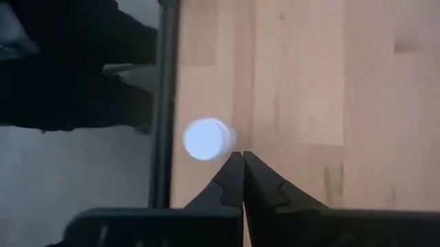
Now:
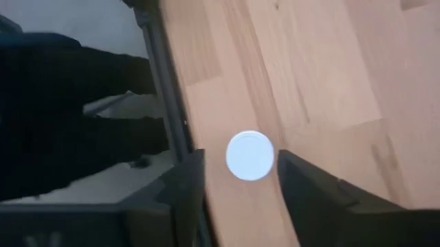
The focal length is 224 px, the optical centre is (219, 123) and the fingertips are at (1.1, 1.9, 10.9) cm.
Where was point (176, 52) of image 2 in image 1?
[183, 34]
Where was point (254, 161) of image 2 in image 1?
[205, 145]
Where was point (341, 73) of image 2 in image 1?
[319, 94]
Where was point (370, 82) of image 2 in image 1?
[343, 110]
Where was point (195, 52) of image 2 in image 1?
[198, 39]
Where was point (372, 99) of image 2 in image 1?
[339, 126]
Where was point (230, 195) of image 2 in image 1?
[193, 171]
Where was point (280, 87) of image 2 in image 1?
[261, 91]
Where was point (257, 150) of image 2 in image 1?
[213, 134]
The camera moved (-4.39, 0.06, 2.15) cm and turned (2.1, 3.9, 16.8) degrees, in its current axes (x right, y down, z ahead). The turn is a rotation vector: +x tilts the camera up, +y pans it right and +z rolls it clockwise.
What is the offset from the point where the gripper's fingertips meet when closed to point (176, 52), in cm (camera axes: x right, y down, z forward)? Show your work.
Same point in image 1: (183, 34)
Lens distortion: small
With the camera's turn undone = (183, 34) rotated by (-2.1, -3.9, -16.8) degrees = (145, 58)
Disparity in x = 145 - 176 = -31 px
Pixels from centre = 145 - 219 = -74 px
Depth = (focal length * move right - pixels from centre * move ahead) / disparity = (224 * (-4.39) - (-74) * 2.15) / (-31) = (-983.36 - (-159.1)) / (-31) = -824.26 / (-31) = 26.6 cm
Right of the camera = (x - centre x) * depth / focal length = (176 - 219) * 26.6 / 224 = -5.1 cm
Down from the camera = (y - centre y) * depth / focal length = (52 - 123) * 26.6 / 224 = -8.4 cm
Offset = (right, down, depth) - fingertips = (-5.1, -8.4, 26.6) - (1.1, 1.9, 10.9) = (-6.2, -10.3, 15.7) cm
Between the fingers? no
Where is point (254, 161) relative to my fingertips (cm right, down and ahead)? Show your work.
Same point in image 1: (205, 145)
Lens distortion: small
With the camera's turn undone = (205, 145) rotated by (-2.1, -3.9, -16.8) degrees = (198, 159)
Disparity in x = 198 - 254 = -56 px
Pixels from centre = 198 - 219 = -21 px
Depth = (focal length * move right - pixels from centre * move ahead) / disparity = (224 * (-4.39) - (-21) * 2.15) / (-56) = (-983.36 - (-45.15)) / (-56) = -938.21 / (-56) = 16.8 cm
Right of the camera = (x - centre x) * depth / focal length = (254 - 219) * 16.8 / 224 = 2.6 cm
Down from the camera = (y - centre y) * depth / focal length = (161 - 123) * 16.8 / 224 = 2.9 cm
Offset = (right, down, depth) - fingertips = (2.6, 2.9, 16.8) - (1.1, 1.9, 10.9) = (1.5, 1.0, 5.9) cm
Between the fingers? no
